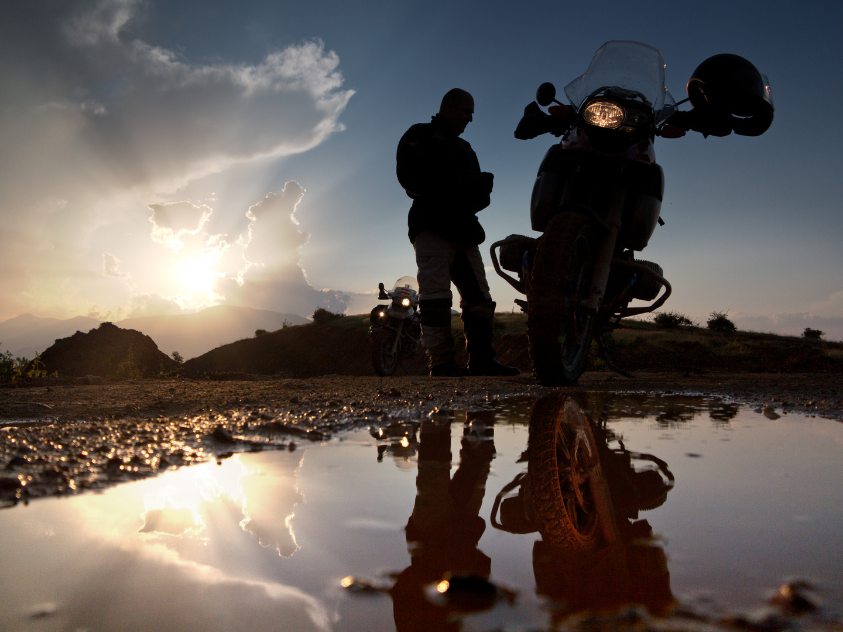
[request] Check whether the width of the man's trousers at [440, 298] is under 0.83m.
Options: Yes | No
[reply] Yes
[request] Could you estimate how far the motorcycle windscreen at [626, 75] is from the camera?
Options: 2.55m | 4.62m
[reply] 2.55m
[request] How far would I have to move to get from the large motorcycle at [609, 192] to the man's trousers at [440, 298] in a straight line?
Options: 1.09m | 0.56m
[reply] 1.09m
